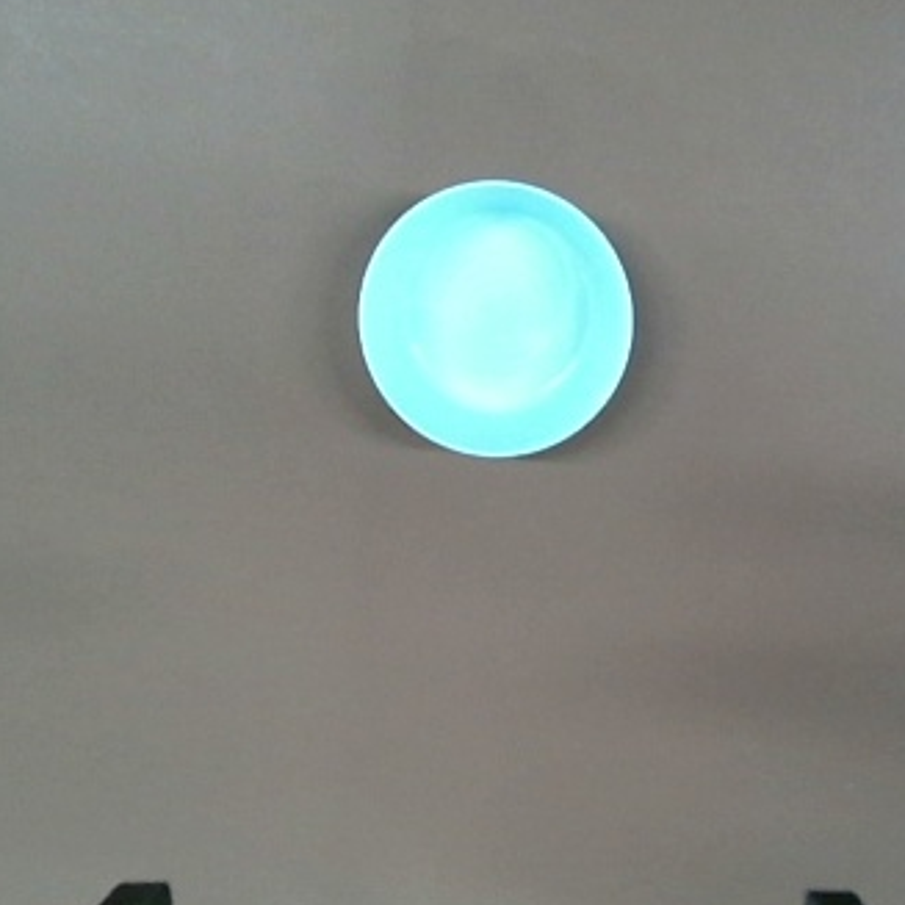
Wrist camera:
Prompt: What's the range from the camera to the blue bowl at (496, 319)?
A: 50.9cm B: 36.3cm
Response: A

Prompt: Check whether the width of the blue bowl at (496, 319) is under 20cm.
A: No B: Yes
Response: B

